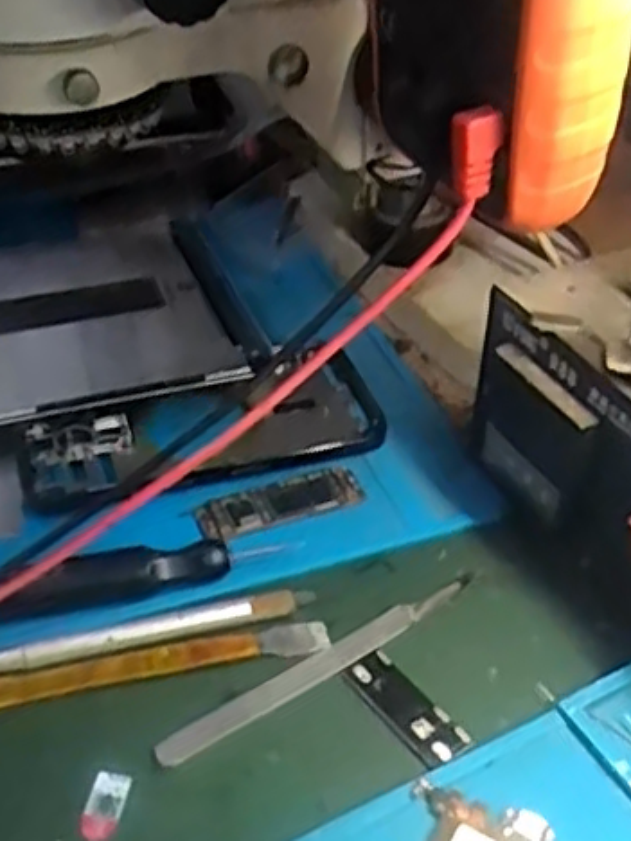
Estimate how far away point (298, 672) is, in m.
0.327
